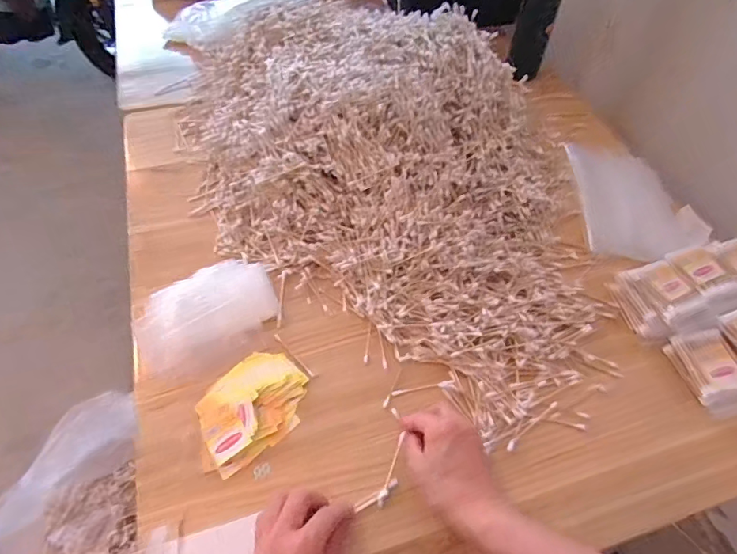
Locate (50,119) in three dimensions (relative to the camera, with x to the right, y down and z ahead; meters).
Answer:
(-1.263, -0.623, 1.877)

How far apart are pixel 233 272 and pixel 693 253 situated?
0.54m

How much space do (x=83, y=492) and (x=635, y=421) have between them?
2.915ft

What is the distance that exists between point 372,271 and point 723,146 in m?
0.54

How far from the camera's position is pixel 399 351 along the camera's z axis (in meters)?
0.54

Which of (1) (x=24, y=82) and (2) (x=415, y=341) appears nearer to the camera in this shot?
(2) (x=415, y=341)

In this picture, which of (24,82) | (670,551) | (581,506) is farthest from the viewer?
(24,82)

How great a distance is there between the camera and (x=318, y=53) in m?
0.68

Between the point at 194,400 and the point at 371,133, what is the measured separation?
0.38m

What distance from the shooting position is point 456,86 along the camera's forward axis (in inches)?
25.70

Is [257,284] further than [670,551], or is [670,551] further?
[670,551]

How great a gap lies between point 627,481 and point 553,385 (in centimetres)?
11.1

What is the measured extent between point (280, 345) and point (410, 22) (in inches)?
20.05

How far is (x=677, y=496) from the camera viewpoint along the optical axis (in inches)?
18.25

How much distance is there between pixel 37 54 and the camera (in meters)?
1.77

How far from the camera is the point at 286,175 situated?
1.969ft

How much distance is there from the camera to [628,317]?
556 millimetres

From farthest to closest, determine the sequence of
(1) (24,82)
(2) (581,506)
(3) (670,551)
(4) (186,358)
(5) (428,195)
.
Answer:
(1) (24,82) > (3) (670,551) > (5) (428,195) > (4) (186,358) > (2) (581,506)

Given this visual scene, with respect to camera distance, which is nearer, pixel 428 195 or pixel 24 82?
pixel 428 195

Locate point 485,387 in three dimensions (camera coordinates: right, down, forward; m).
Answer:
(0.127, 0.119, 0.511)

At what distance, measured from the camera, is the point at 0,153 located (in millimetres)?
1859

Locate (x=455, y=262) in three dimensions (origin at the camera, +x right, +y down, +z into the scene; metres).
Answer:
(0.103, -0.017, 0.564)

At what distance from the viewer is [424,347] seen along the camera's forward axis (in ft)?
1.75
